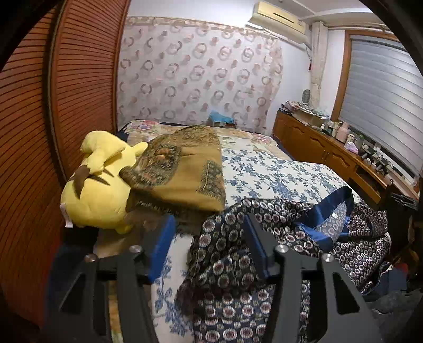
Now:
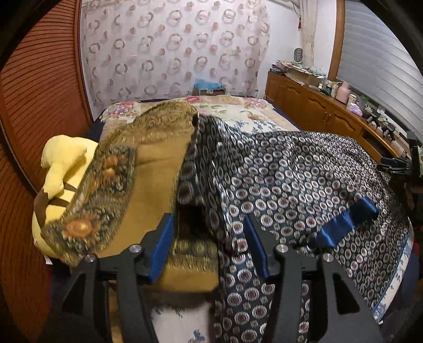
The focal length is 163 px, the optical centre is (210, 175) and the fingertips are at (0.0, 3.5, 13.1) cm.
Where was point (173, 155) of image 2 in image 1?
[204, 153]
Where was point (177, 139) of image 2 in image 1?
[205, 147]
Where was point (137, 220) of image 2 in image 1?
[181, 179]
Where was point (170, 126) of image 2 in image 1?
[200, 139]
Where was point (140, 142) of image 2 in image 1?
[181, 145]
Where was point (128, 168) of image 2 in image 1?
[175, 156]
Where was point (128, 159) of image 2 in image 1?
[175, 152]
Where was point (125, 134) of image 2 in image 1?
[169, 139]
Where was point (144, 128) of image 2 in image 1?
[182, 138]
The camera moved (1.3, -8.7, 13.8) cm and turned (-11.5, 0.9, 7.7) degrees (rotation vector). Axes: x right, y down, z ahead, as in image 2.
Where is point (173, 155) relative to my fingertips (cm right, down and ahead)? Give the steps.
In image 1: (204, 153)
Lens distortion: small
Without the rotation = (204, 153) rotated by (11.5, -0.9, -7.7) degrees = (196, 120)
Disparity in y = 120 − 155 = -35 px
Pixels from centre = 120 − 175 = -55 px
Depth = (focal length × move down − pixels from centre × move ahead) / disparity = (163 × (-8.7) − (-55) × 13.8) / (-35) = (-1418.1 − (-759)) / (-35) = -659.1 / (-35) = 18.8 cm
Right of the camera = (x − centre x) × depth / focal length = (173 − 210) × 18.8 / 163 = -4.3 cm
Down from the camera = (y − centre y) × depth / focal length = (155 − 175) × 18.8 / 163 = -2.3 cm
From the fingertips = (right, down, depth) − fingertips = (-4.3, -2.3, 18.8) − (0.0, 3.5, 13.1) = (-4.3, -5.8, 5.7) cm
Between the fingers? no
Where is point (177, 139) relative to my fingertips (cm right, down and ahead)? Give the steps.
In image 1: (205, 147)
Lens distortion: small
Without the rotation = (205, 147) rotated by (11.5, -0.9, -7.7) degrees = (196, 113)
Disparity in y = 113 − 139 = -26 px
Pixels from centre = 113 − 175 = -62 px
Depth = (focal length × move down − pixels from centre × move ahead) / disparity = (163 × (-8.7) − (-62) × 13.8) / (-26) = (-1418.1 − (-855.6)) / (-26) = -562.5 / (-26) = 21.6 cm
Right of the camera ≈ -4.5 cm
Down from the camera ≈ -5.0 cm
From the fingertips = (right, down, depth) − fingertips = (-4.5, -5.0, 21.6) − (0.0, 3.5, 13.1) = (-4.5, -8.5, 8.5) cm
Between the fingers? no
